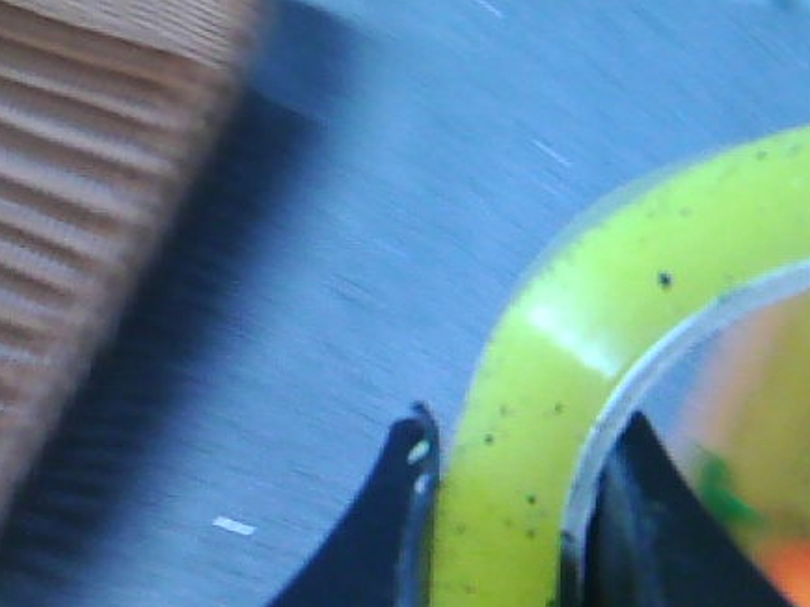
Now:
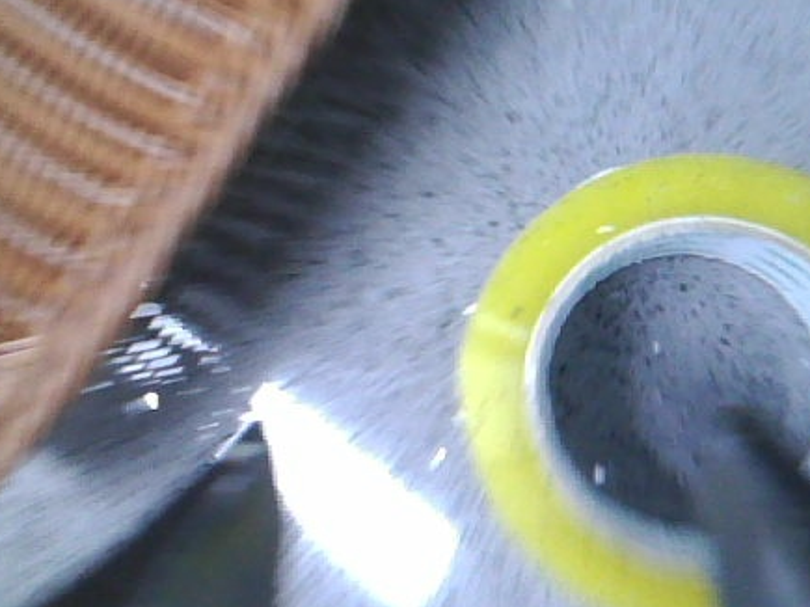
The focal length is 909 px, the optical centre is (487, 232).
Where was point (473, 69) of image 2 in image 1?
[220, 358]
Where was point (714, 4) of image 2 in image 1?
[377, 287]
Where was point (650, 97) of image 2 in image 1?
[343, 353]
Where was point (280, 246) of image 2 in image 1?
[90, 508]
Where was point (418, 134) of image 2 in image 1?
[187, 408]
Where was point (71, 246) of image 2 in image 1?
out of view
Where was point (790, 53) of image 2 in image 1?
[428, 309]
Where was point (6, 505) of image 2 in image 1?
out of view
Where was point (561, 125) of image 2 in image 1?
[286, 382]
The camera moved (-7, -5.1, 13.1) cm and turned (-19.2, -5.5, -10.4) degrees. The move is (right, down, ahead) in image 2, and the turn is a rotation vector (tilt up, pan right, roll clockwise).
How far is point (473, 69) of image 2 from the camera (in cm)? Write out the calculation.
Match in image 1: (220, 358)
Lens distortion: small
With the camera's turn undone = (220, 358) rotated by (19.2, 5.5, 10.4) degrees = (318, 10)
Shift in x = 318 - 473 = -155 px
Pixels from centre = 318 - 487 = -169 px
Depth = (focal length · move right - pixels from centre · move ahead) / shift = (909 · (-7) - (-169) · 13.1) / (-155) = (-6363 - (-2213.9)) / (-155) = -4149.1 / (-155) = 26.8 cm
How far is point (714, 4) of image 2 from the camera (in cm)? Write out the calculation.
Match in image 1: (377, 287)
Lens distortion: small
With the camera's turn undone = (377, 287) rotated by (19.2, 5.5, 10.4) degrees = (483, -36)
Shift in x = 483 - 714 = -231 px
Pixels from centre = 483 - 487 = -4 px
Depth = (focal length · move right - pixels from centre · move ahead) / shift = (909 · (-7) - (-4) · 13.1) / (-231) = (-6363 - (-52.4)) / (-231) = -6310.6 / (-231) = 27.3 cm
